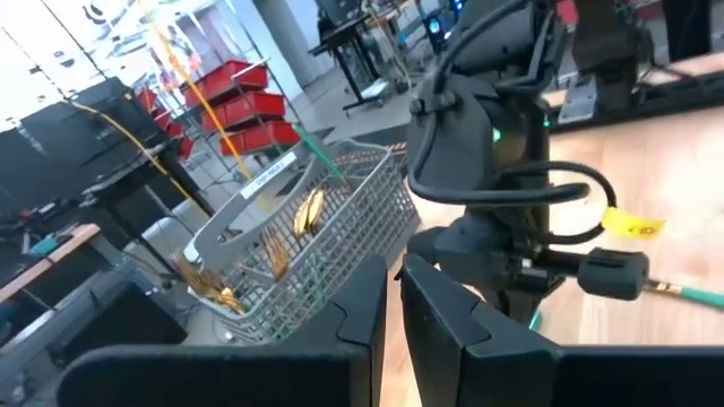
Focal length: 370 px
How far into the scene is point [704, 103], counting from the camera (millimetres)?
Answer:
About 494 millimetres.
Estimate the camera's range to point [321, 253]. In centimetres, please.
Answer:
About 44.4 centimetres.
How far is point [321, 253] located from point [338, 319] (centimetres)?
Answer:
About 38.4 centimetres.
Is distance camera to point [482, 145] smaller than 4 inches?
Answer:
No.
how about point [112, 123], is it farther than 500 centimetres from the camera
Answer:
No.
